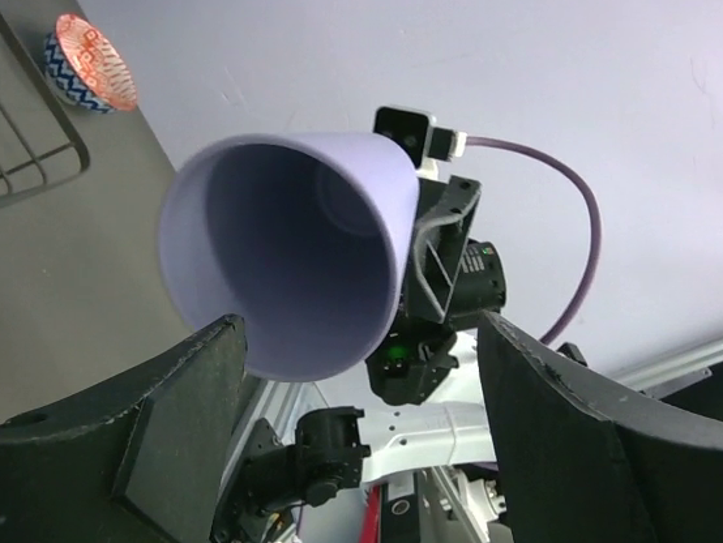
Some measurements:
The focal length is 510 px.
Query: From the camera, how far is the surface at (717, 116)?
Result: 73.1 centimetres
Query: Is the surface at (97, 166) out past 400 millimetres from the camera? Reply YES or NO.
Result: YES
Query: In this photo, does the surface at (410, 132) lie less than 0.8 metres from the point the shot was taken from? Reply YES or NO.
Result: YES
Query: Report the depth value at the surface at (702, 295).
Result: 82.2 centimetres
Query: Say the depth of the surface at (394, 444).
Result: 54.8 centimetres
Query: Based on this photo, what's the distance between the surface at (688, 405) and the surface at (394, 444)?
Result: 70.4 centimetres
